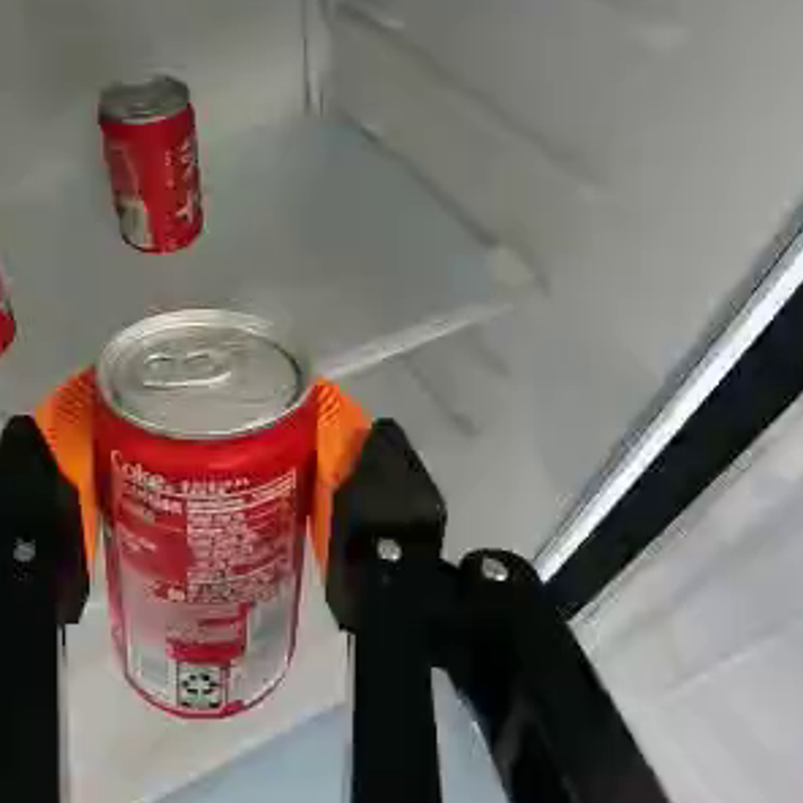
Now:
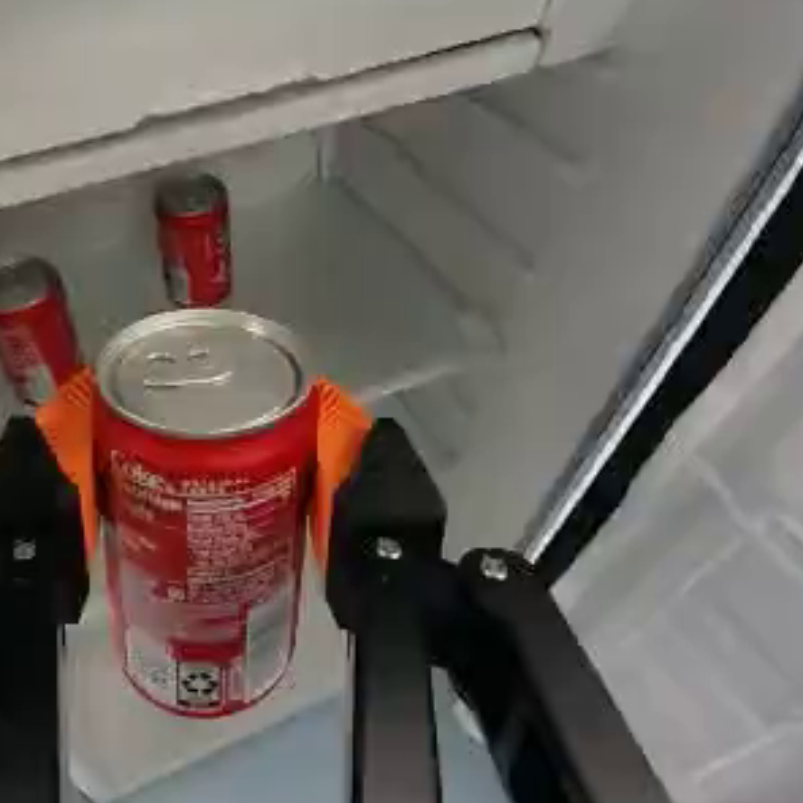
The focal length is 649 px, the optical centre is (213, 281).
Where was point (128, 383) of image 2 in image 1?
moved
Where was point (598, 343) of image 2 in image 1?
[683, 273]
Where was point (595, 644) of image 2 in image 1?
[677, 664]
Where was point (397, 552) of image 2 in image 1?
on the gripper
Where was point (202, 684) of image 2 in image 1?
moved
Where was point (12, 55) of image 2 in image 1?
out of view
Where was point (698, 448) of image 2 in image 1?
out of view
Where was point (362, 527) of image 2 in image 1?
on the gripper
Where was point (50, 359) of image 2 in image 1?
out of view
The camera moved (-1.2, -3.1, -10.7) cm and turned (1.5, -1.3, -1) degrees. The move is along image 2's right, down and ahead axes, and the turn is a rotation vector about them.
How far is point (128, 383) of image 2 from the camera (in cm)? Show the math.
In image 1: it moved, so can't triangulate
Estimated depth ≈ 15.6 cm
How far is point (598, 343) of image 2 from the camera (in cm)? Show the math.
In image 1: (683, 273)
Lens distortion: small
Corrected for the turn = (683, 273) rotated by (-1.5, 1.3, 1) degrees = (706, 298)
Parallax in x = 706 − 598 = 108 px
Pixels from centre = 706 − 213 = 493 px
Depth = (focal length × move right − pixels from centre × move ahead) / parallax = (649 × (-1.2) − 493 × (-10.7)) / 108 = (-778.8 − (-5275.1)) / 108 = 4496.3 / 108 = 41.6 cm
